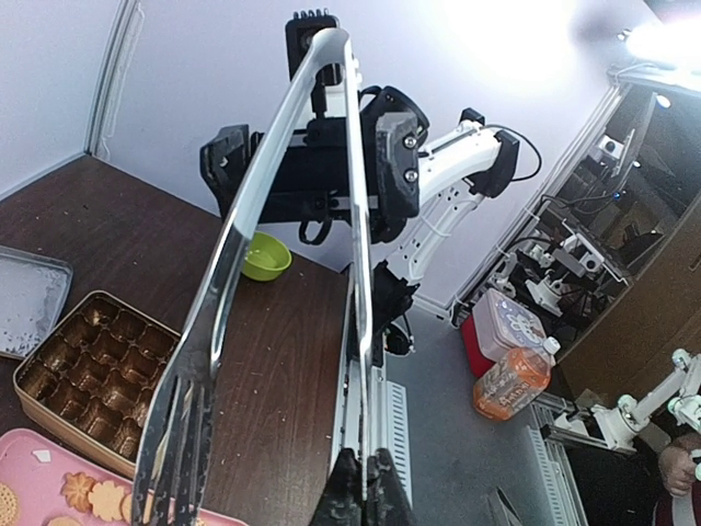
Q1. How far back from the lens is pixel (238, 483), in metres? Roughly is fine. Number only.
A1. 0.37

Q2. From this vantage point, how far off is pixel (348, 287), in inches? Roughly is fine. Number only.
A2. 32

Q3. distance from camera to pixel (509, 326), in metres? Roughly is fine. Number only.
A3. 0.75

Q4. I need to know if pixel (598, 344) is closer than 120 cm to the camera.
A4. nope

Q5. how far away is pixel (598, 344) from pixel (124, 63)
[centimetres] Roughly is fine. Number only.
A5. 326

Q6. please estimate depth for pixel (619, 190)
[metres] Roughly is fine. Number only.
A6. 0.64

